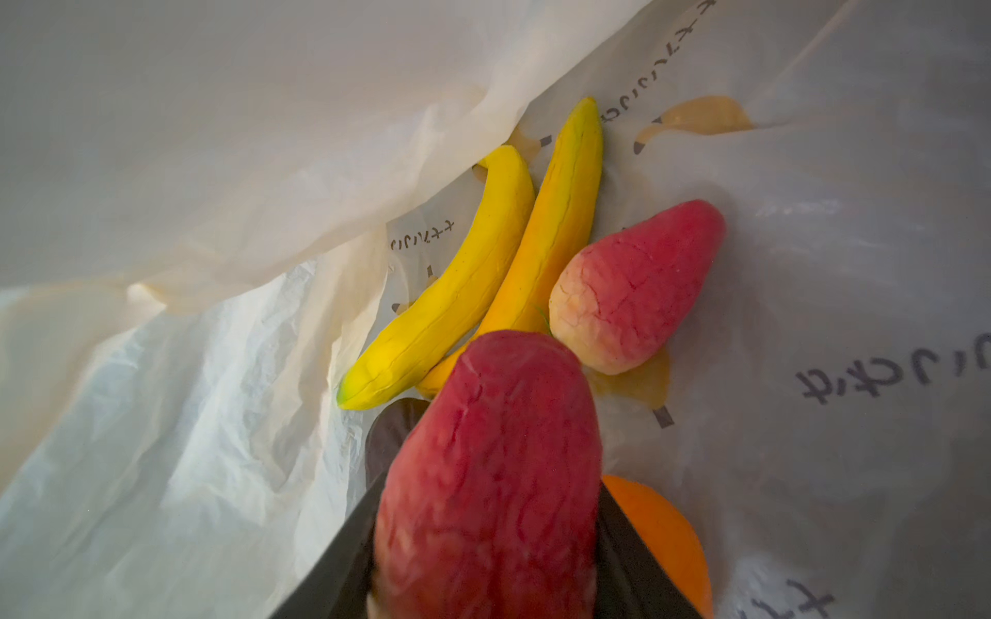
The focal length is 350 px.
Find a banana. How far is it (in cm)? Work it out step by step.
Pixel: (411, 344)
Edges: (375, 405), (527, 169)
Size in pixels = sqrt((527 - 375)^2 + (405 - 169)^2) = 281 px
Physical size ≈ 14.8 cm
Distance from the camera = focal length * physical size / size in pixels = 350 * 14.8 / 281 = 18.4 cm
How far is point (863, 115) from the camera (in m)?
0.125
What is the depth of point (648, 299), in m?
0.119
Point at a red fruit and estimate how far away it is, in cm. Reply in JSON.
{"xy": [490, 497], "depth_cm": 6.6}
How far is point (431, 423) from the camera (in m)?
0.075
